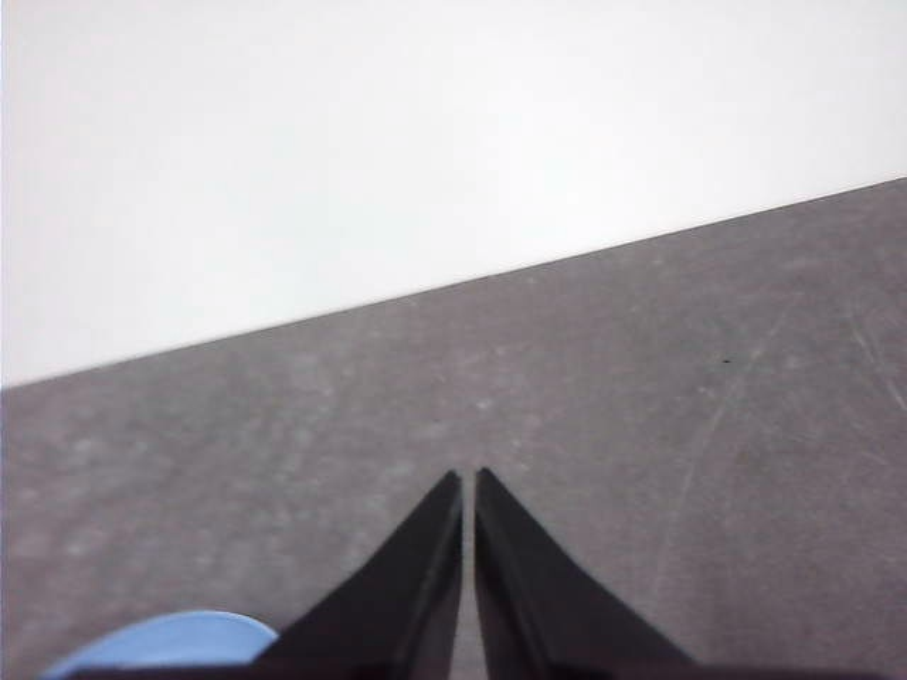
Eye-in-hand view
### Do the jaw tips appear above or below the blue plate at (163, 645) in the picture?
In the picture, the jaw tips are above the blue plate at (163, 645).

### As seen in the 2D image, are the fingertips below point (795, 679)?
No.

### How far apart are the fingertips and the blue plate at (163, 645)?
That's about 12.2 in.

